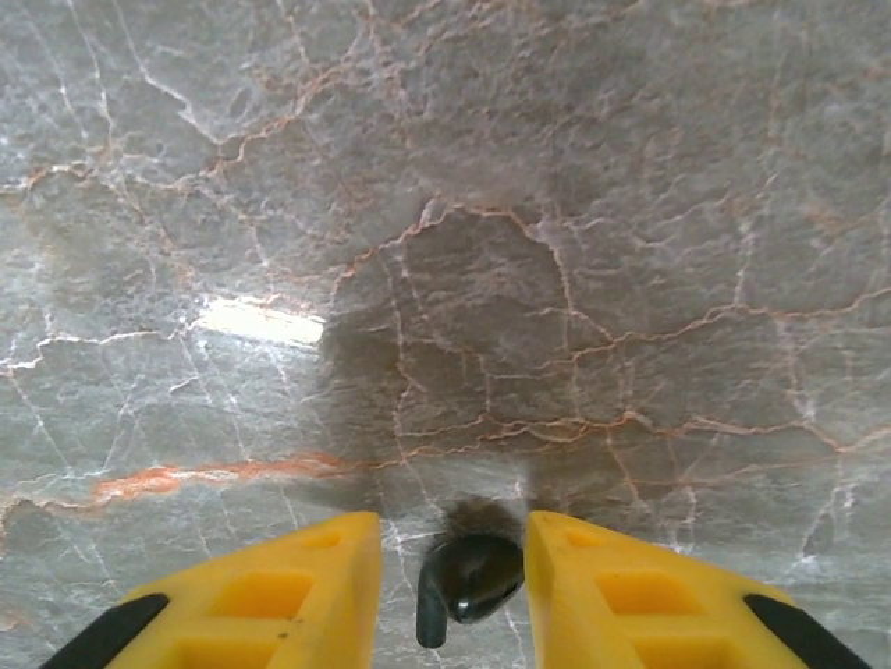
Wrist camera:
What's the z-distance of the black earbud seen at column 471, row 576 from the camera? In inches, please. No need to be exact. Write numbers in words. four inches
